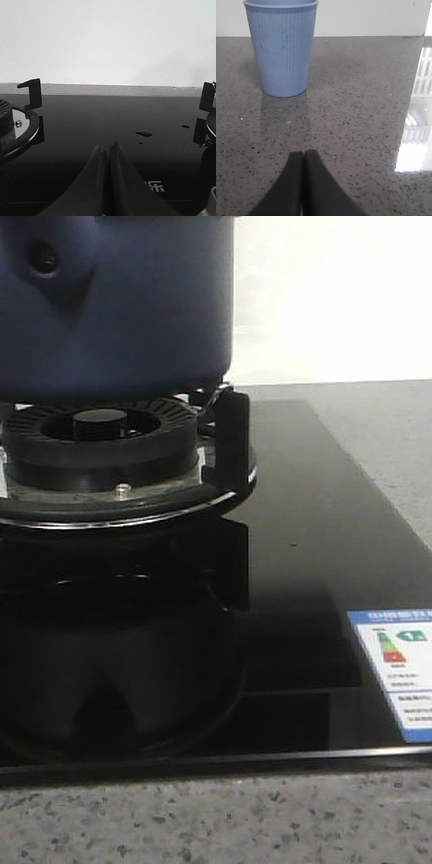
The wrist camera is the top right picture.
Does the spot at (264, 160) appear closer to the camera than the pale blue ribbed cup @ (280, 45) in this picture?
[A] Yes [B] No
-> [A] Yes
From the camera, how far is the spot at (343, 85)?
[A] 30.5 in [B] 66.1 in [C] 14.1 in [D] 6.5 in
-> [C] 14.1 in
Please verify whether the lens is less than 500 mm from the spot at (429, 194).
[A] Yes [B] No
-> [A] Yes
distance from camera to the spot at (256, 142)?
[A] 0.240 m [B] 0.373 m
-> [A] 0.240 m
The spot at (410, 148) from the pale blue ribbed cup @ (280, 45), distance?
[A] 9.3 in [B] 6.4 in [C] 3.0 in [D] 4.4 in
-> [B] 6.4 in
